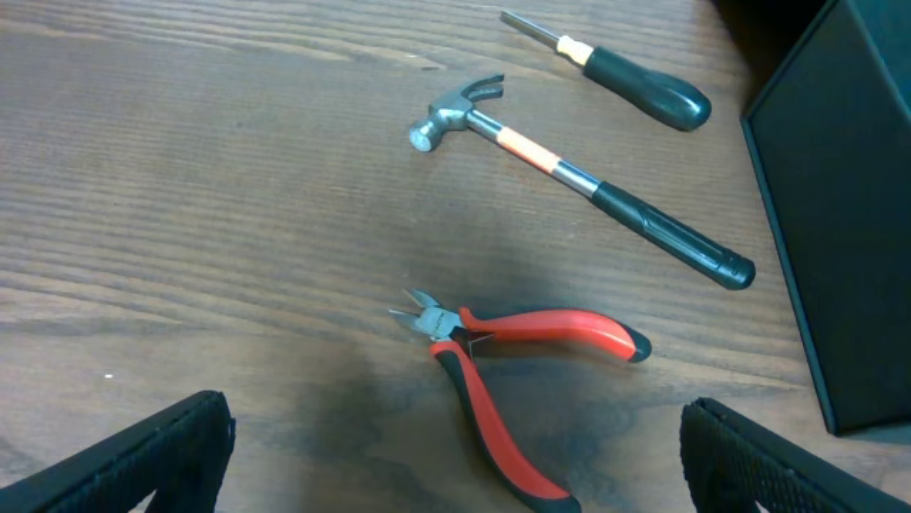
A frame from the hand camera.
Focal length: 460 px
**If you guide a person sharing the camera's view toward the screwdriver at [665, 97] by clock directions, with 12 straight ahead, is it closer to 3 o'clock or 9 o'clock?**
3 o'clock

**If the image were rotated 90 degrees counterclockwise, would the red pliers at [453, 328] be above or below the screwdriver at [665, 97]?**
Below

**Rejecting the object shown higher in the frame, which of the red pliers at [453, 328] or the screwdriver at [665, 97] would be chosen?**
The red pliers

